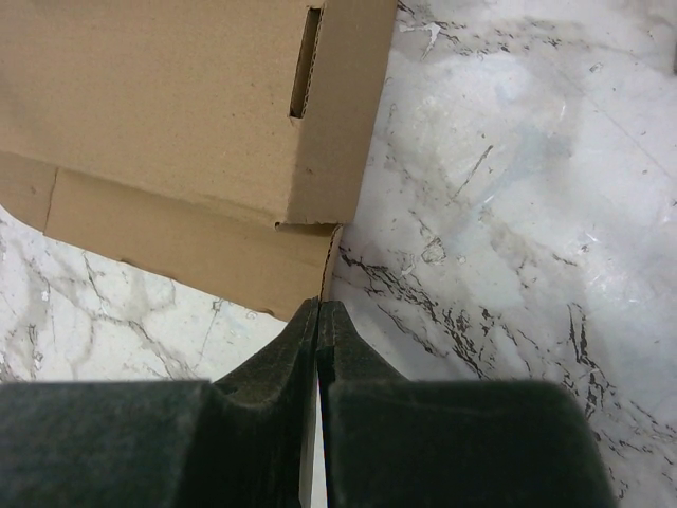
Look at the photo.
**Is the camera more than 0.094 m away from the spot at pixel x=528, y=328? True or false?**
true

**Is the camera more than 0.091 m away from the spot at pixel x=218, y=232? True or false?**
true

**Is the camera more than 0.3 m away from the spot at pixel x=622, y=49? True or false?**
false

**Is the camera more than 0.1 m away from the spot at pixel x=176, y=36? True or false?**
true

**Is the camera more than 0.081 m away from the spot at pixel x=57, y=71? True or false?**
true

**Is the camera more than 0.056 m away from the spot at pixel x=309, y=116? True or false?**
true

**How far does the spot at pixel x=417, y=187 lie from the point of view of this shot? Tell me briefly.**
About 0.160 m.

